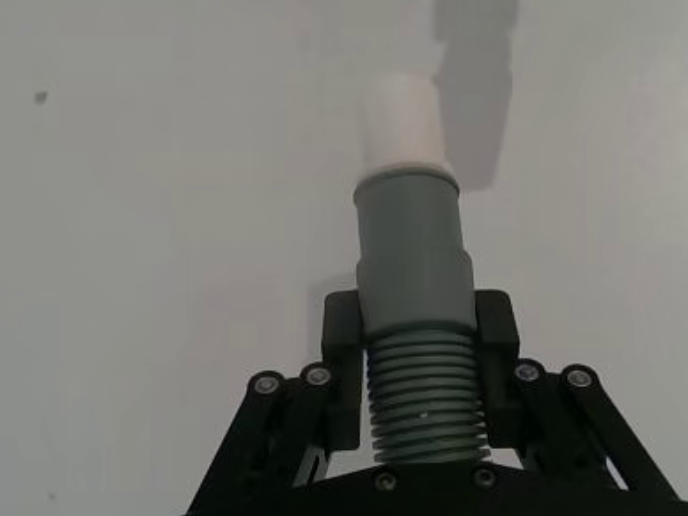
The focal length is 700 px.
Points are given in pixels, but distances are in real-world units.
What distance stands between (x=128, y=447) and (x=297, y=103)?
14.1 centimetres

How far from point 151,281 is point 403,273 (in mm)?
144

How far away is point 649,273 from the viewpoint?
22.1 centimetres

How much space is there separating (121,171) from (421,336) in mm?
180

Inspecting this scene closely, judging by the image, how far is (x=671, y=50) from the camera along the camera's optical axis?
0.758ft

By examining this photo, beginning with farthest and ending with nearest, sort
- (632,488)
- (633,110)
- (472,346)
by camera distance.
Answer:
1. (633,110)
2. (472,346)
3. (632,488)

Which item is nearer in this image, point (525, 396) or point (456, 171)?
point (525, 396)

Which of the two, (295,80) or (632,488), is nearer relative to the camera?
(632,488)

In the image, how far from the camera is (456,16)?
0.848ft

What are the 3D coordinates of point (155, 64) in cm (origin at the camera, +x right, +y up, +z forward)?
(-7.8, 8.1, 29.4)

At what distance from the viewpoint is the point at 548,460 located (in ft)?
0.413

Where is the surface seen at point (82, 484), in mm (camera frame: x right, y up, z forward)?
(-93, -81, 257)

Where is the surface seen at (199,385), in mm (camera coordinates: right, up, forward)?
(-51, -45, 252)

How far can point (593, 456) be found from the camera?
12.1 centimetres

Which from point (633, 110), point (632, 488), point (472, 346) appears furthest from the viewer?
point (633, 110)

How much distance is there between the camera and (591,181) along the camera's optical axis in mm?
231

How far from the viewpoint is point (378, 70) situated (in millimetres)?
265

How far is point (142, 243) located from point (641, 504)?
216 millimetres

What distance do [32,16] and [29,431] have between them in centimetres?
17.9

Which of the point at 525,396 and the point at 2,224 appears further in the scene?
the point at 2,224

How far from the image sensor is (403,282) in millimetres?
152

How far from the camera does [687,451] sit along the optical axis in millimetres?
209

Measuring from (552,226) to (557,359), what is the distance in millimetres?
45
